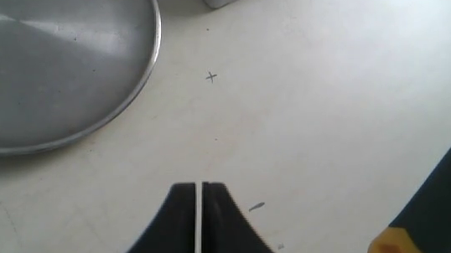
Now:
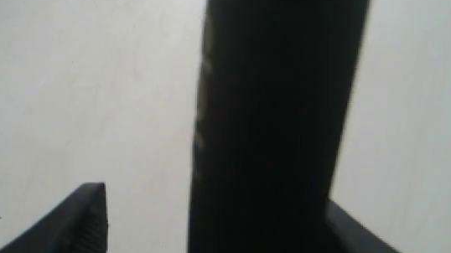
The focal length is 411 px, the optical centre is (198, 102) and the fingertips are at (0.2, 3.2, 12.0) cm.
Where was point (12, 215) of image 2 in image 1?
[223, 139]
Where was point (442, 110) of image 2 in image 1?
out of view
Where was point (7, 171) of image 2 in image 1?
[225, 115]
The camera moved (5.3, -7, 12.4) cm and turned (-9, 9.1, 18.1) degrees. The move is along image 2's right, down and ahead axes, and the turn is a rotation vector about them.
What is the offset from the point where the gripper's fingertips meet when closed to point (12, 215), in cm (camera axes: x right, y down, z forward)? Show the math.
In image 1: (223, 139)
Lens distortion: small
With the camera's turn undone = (223, 139) rotated by (9, -9.1, -18.1) degrees = (159, 76)
Parallax in x = 159 - 12 = 147 px
Pixels from centre = 159 - 198 = -39 px
Depth = (focal length * move right - pixels from centre * move ahead) / parallax = (411 * 5.3 - (-39) * 12.4) / 147 = (2178.3 - (-483.6)) / 147 = 2661.9 / 147 = 18.1 cm
Right of the camera ≈ -8.0 cm
Down from the camera ≈ 4.9 cm
Offset = (right, down, depth) - fingertips = (-8.0, 4.9, 18.1) - (0.2, 3.2, 12.0) = (-8.2, 1.7, 6.1) cm
If I closed now, would that point be between the fingertips? no
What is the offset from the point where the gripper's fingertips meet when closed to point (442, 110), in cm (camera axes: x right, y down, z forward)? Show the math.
In image 1: out of view, so can't triangulate
Depth ≈ 29.8 cm
Right of the camera ≈ 17.4 cm
Down from the camera ≈ 0.5 cm
Offset = (right, down, depth) - fingertips = (17.4, 0.5, 29.8) - (0.2, 3.2, 12.0) = (17.2, -2.7, 17.8) cm
If I closed now, would that point be between the fingertips? no
